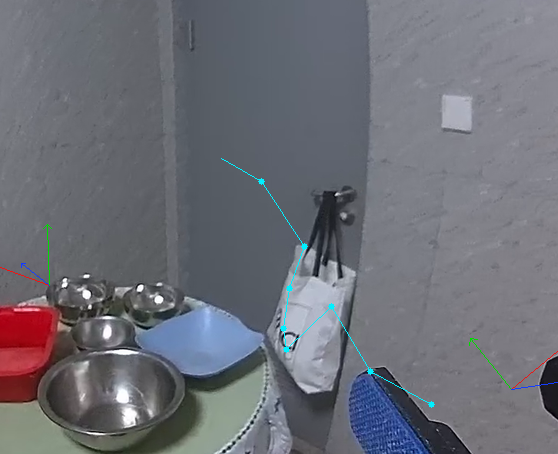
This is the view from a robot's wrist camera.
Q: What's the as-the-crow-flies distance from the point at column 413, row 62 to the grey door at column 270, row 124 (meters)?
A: 0.63 meters
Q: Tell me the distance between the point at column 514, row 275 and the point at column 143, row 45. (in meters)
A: 1.66 meters
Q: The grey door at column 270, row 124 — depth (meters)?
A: 1.76 meters
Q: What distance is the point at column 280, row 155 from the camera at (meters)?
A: 1.77 meters
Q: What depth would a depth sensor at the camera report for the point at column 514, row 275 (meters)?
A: 1.24 meters
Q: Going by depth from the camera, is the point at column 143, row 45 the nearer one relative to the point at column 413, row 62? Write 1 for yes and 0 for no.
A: 0
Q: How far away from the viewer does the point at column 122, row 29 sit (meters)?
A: 1.77 meters
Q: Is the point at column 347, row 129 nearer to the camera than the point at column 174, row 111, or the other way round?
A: The point at column 347, row 129
